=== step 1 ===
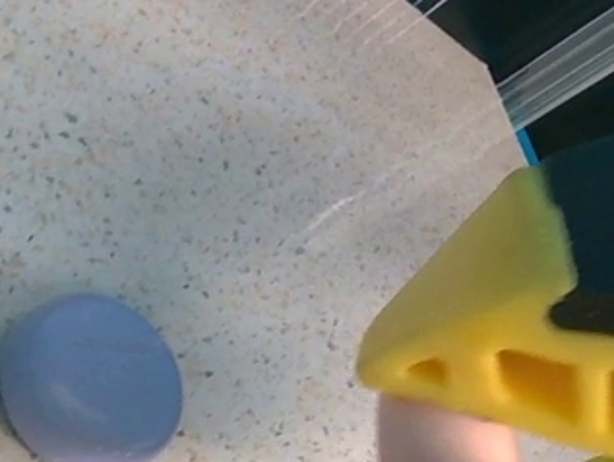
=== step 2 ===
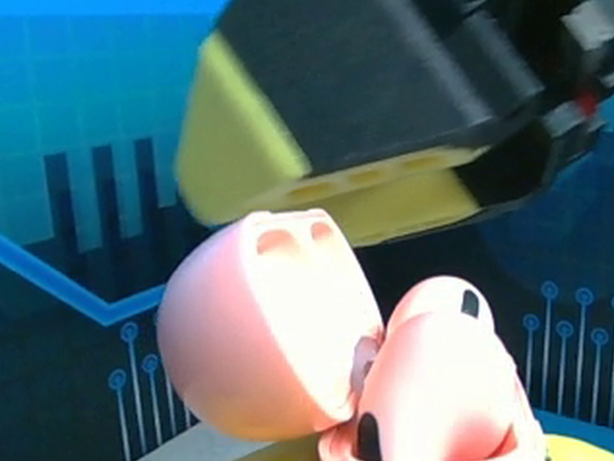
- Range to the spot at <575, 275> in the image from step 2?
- Depth: 71.9 cm.
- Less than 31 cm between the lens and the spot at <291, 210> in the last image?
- yes
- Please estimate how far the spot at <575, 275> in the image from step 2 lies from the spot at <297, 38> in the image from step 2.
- About 63.9 cm.
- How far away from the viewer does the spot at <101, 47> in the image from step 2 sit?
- About 64.9 cm.
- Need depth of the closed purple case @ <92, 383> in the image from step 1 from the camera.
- I'd say 18.6 cm.
